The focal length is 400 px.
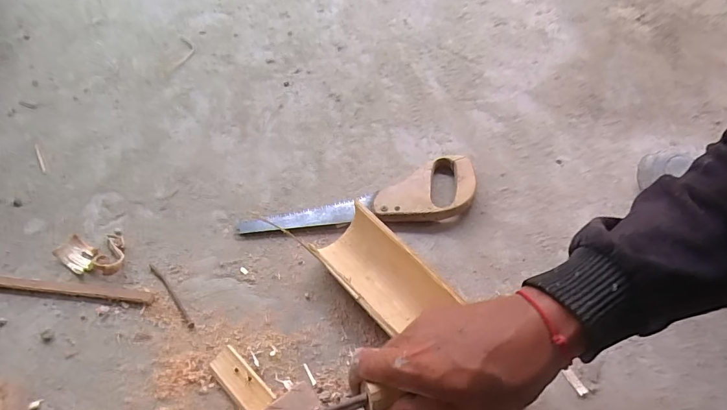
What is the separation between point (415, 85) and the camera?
2.238 ft

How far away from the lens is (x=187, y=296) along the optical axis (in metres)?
0.461

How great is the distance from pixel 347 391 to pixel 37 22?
931 millimetres

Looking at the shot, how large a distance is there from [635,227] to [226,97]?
606 millimetres

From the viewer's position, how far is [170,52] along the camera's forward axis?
726 millimetres

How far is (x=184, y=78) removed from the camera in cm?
69.1

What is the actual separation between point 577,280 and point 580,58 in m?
0.595

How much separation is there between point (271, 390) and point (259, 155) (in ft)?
1.069

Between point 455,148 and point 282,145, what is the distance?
26.1cm

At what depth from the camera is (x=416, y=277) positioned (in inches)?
17.91

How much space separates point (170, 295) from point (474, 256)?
0.363 meters

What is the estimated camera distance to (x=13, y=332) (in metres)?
0.433

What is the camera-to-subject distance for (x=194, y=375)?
0.409 m

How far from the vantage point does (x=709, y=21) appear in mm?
771

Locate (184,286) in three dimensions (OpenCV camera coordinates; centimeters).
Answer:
(-21.0, 9.6, 46.9)

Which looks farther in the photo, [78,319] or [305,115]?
[305,115]

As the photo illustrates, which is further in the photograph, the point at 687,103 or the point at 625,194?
the point at 687,103

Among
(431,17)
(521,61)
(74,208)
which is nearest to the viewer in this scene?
(74,208)

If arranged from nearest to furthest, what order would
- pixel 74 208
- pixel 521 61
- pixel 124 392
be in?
pixel 124 392 < pixel 74 208 < pixel 521 61

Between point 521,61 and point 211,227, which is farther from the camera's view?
point 521,61

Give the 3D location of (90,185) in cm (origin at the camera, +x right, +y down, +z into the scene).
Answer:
(-37.7, -2.6, 55.1)

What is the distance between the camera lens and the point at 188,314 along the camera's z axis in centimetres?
44.7

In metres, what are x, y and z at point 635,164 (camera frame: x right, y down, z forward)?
(0.387, -0.058, 0.566)
